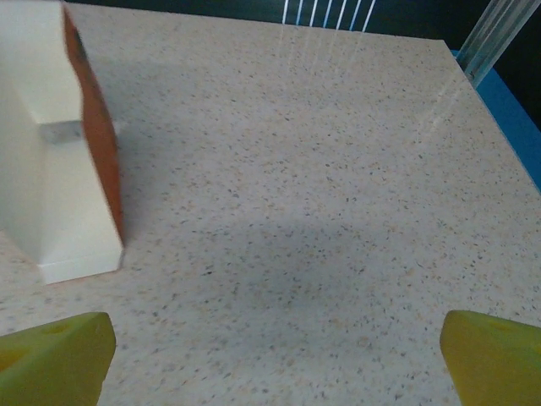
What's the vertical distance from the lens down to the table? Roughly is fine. Approximately 0.22 m.
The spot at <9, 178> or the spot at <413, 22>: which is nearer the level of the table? The spot at <413, 22>.
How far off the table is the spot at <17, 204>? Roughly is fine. Approximately 0.03 m.
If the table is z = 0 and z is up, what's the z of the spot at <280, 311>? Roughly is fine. Approximately 0.00 m.
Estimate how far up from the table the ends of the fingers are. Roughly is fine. Approximately 0.13 m.
